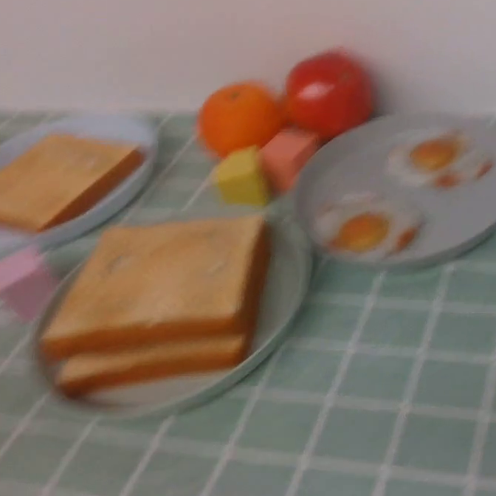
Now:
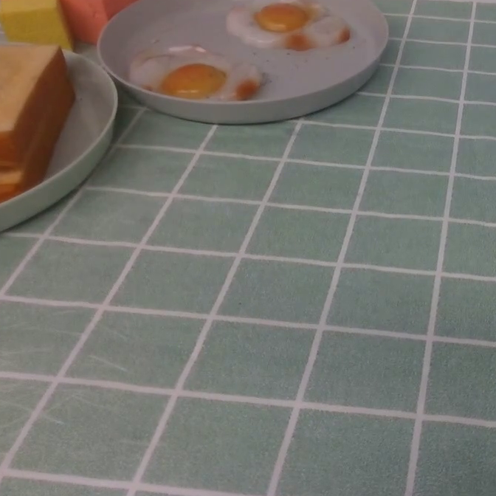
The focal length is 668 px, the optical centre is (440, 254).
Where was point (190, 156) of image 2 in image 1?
[364, 305]
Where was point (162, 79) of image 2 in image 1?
[339, 231]
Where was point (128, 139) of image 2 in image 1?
[316, 289]
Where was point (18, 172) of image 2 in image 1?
[238, 339]
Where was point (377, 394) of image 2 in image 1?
out of view
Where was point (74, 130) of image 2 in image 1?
[276, 285]
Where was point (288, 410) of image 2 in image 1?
out of view
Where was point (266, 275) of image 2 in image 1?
[428, 425]
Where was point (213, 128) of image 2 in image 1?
[383, 273]
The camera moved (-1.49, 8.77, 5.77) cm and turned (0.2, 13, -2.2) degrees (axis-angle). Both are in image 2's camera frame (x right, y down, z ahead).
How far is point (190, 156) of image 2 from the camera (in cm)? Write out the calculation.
Match in image 1: (364, 305)
Lens distortion: small
Without the rotation = (364, 305) rotated by (-0.2, -13, 2.2) degrees = (201, 304)
Disparity in y = 304 − 156 = 148 px
Pixels from centre = 304 − 254 = 50 px
Depth = (focal length × move down − pixels from centre × move ahead) ÷ disparity = (668 × 8.77 − 50 × 5.77) ÷ 148 = (5858.36 − 288.5) ÷ 148 = 5569.86 ÷ 148 = 37.6 cm
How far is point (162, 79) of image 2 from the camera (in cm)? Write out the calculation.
Match in image 1: (339, 231)
Lens distortion: small
Without the rotation = (339, 231) rotated by (-0.2, -13, 2.2) degrees = (177, 225)
Disparity in y = 225 − 79 = 146 px
Pixels from centre = 225 − 254 = -29 px
Depth = (focal length × move down − pixels from centre × move ahead) ÷ disparity = (668 × 8.77 − (-29) × 5.77) ÷ 146 = (5858.36 − (-167.33)) ÷ 146 = 6025.69 ÷ 146 = 41.3 cm
